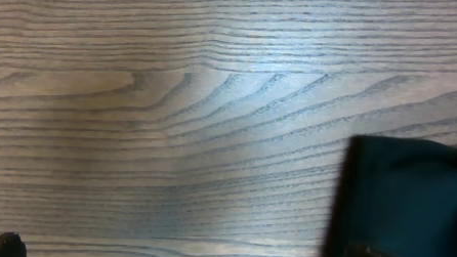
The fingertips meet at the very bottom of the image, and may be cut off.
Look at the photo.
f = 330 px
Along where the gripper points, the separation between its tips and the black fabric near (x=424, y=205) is 4.5 inches.
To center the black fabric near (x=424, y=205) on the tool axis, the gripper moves 6.6 inches to the right and 2.9 inches down.
